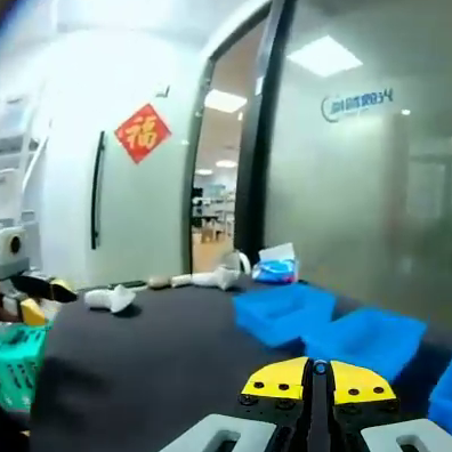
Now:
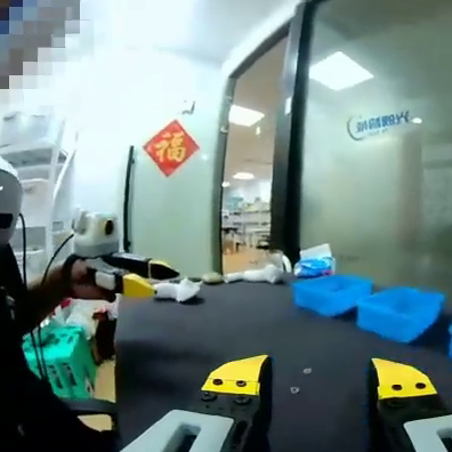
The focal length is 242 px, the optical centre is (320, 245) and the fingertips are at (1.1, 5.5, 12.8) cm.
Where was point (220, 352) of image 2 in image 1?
[136, 381]
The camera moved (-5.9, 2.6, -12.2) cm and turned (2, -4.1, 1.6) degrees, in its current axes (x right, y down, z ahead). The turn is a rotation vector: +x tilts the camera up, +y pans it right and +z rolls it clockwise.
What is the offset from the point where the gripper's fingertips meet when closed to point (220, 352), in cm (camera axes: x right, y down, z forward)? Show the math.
Match in image 1: (136, 381)
Lens distortion: too large to triangulate
Estimated depth: about 31.1 cm
Right of the camera: about -14.8 cm
Down from the camera: about 15.7 cm
From the fingertips = (right, down, depth) - fingertips = (-14.8, 15.7, 31.1) - (1.1, 5.5, 12.8) = (-15.9, 10.2, 18.3) cm
Between the fingers? no
